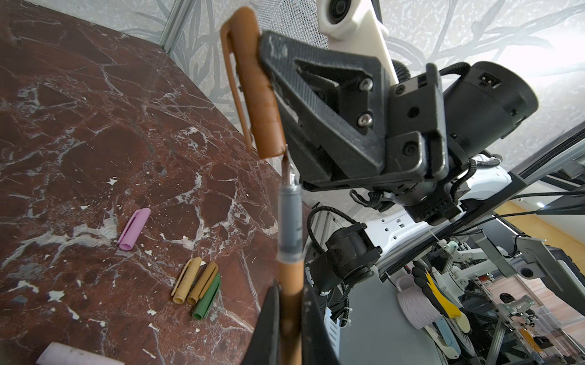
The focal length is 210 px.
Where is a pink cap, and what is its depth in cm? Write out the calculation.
Location: (134, 229)
Edge pixels: (122, 249), (144, 208)
Span in pixels = sqrt((144 - 122)^2 + (249 - 208)^2) = 47 px
True span ≈ 5.6 cm
Distance from the camera = focal length * true span / span in pixels = 210 * 5.6 / 47 = 25.0 cm
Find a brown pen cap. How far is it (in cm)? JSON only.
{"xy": [257, 82], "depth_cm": 8.3}
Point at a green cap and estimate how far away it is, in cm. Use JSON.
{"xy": [207, 300], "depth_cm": 26.4}
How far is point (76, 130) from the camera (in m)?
0.298
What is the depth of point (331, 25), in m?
0.152
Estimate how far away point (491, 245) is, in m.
0.609
